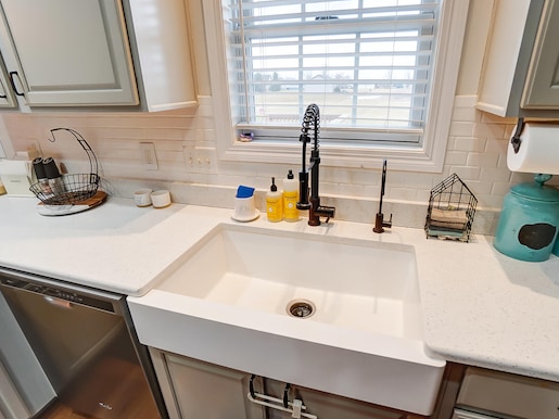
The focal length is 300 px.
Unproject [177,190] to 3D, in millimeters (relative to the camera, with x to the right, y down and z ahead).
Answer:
(-503, -94, 1545)

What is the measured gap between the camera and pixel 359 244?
117 cm

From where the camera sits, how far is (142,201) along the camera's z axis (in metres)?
1.53

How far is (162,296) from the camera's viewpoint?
0.93 metres

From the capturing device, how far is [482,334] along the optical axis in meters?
0.68

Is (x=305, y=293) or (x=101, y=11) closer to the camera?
(x=101, y=11)

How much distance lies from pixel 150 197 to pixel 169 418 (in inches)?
38.0

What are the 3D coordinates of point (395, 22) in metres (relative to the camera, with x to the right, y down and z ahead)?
(0.43, -0.70, 1.08)

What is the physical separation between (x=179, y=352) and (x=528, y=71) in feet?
4.03

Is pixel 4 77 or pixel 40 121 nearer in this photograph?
pixel 4 77

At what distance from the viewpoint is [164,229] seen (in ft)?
4.23

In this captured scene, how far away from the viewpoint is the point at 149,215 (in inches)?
56.7

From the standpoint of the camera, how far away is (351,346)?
71 centimetres

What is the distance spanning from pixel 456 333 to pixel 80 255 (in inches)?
47.8

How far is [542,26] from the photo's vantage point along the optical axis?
2.14ft

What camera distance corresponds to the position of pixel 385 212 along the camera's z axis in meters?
1.22

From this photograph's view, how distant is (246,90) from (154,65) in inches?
15.3

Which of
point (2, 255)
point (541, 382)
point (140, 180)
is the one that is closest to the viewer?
point (541, 382)

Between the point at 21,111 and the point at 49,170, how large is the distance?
398 millimetres

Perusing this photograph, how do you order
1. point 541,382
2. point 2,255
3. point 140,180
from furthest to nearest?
point 140,180
point 2,255
point 541,382

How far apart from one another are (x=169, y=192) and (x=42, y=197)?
2.25 feet

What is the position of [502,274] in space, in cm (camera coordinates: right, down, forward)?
(71, 21, 89)
